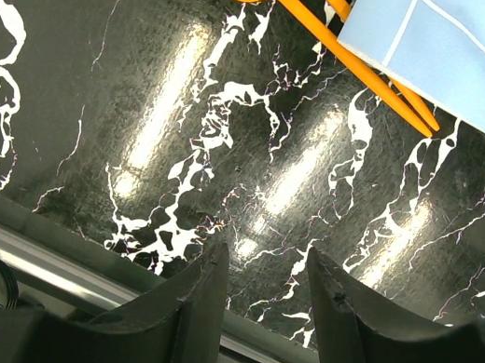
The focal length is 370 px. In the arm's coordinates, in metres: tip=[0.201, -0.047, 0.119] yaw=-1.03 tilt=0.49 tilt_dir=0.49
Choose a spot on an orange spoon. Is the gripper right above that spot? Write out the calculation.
Orange spoon: pixel (353, 60)
Going straight down, the gripper lands at: (265, 179)
Error right in the image ≈ 0.051 m
Error up in the image ≈ 0.078 m
Image right, in the arm's axes = (cos(yaw), sin(yaw)) = (cos(-1.03), sin(-1.03)) = (0.515, -0.857)
Image up, in the arm's axes = (-sin(yaw), cos(yaw)) = (0.857, 0.515)
Move = error right × image right + error up × image up = 0.051 × (0.515, -0.857) + 0.078 × (0.857, 0.515) = (0.093, -0.004) m
New position = tip + move = (0.201, -0.047) + (0.093, -0.004) = (0.294, -0.051) m
Length of the move = √(0.093² + (-0.004)²) = 0.093 m
Lined up (within 0.02 m)? 0.093 ≥ 0.02, so no
